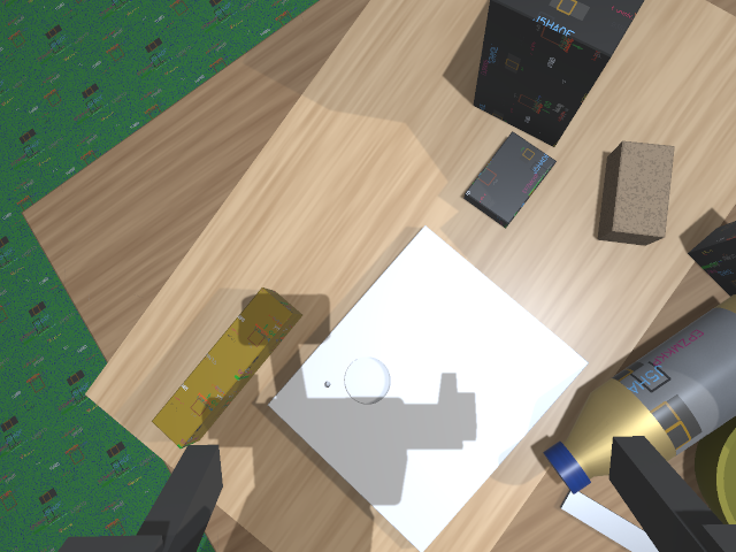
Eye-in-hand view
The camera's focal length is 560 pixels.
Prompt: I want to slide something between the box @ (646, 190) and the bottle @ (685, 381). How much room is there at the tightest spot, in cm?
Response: 5.4

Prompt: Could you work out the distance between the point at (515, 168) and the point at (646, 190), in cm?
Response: 8.4

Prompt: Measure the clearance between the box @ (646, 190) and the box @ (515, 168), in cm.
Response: 3.7

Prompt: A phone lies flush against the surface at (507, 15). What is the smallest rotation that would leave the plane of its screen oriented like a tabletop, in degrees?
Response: 90

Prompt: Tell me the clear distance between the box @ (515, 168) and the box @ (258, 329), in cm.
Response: 14.5

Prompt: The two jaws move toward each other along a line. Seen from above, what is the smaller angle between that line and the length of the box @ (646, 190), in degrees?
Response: 80

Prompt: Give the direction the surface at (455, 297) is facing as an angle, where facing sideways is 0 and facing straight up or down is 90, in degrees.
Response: 90

